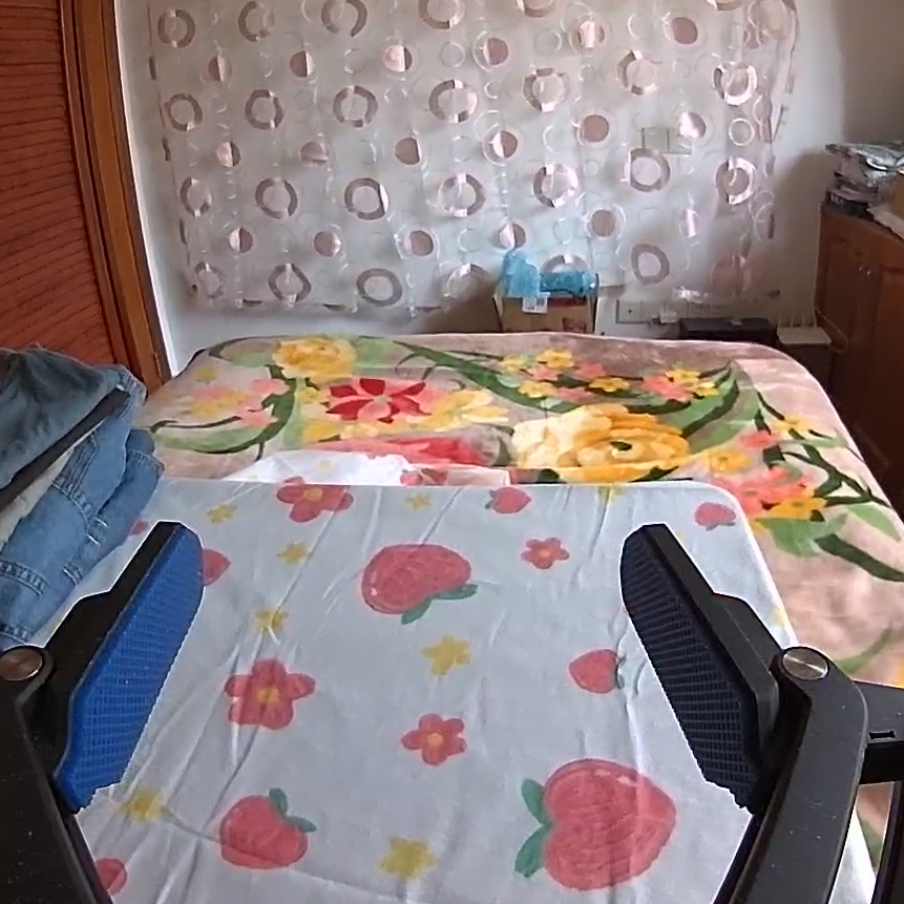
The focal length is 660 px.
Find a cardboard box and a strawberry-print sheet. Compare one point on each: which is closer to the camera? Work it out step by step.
Cardboard box: at (565, 312), depth ≈ 189.1 cm
Strawberry-print sheet: at (414, 776), depth ≈ 29.8 cm
Comparison: 29.8 < 189.1
Closer: strawberry-print sheet
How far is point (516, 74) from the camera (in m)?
1.856
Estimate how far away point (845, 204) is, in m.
1.696
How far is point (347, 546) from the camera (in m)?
0.487
